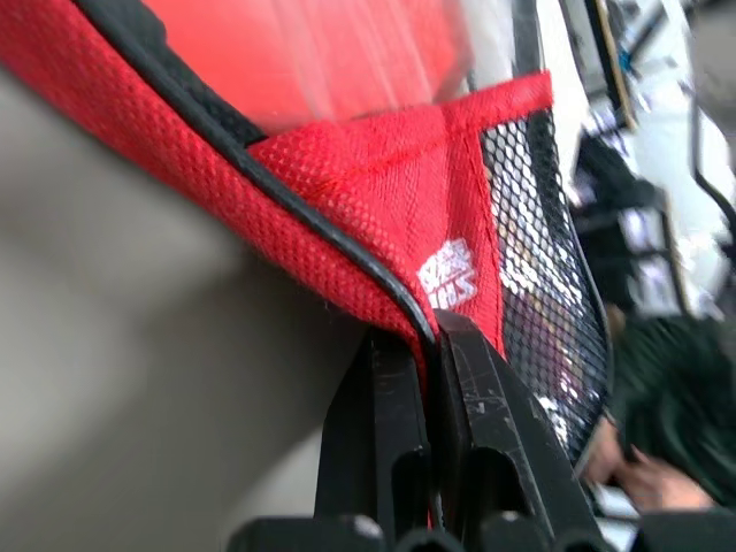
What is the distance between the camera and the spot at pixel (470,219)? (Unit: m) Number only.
0.131
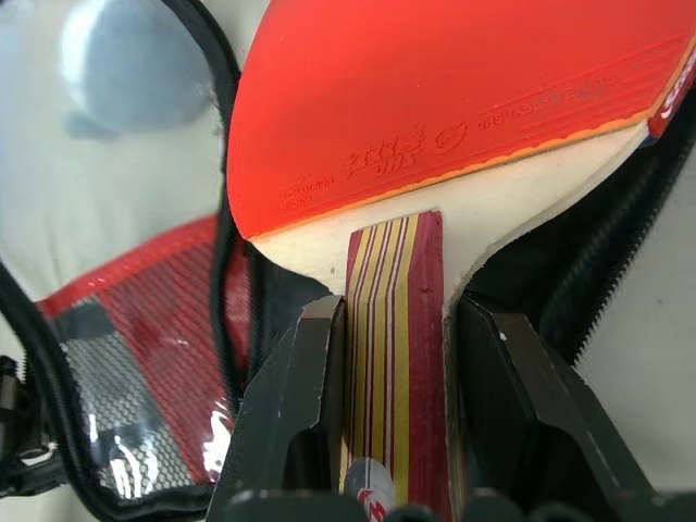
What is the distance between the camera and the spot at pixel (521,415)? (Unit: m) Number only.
0.062
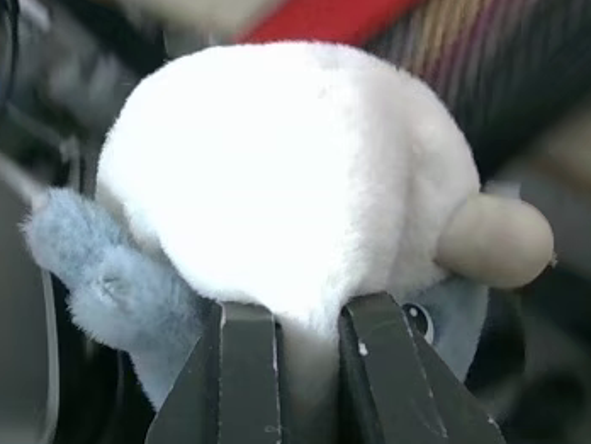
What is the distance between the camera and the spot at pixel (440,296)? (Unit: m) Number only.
0.111
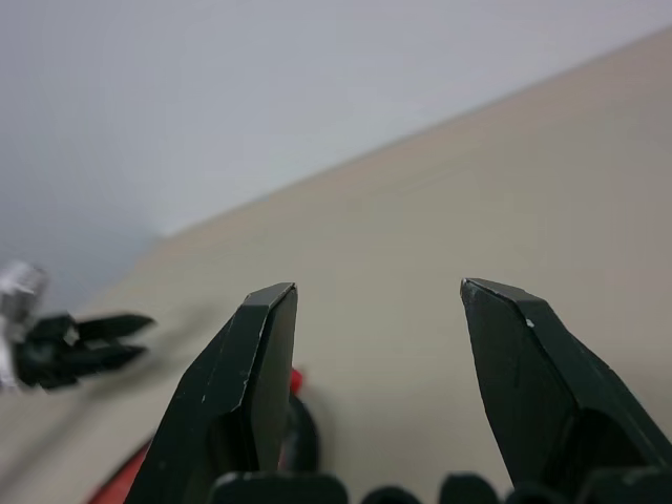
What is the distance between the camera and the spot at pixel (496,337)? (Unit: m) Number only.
0.082
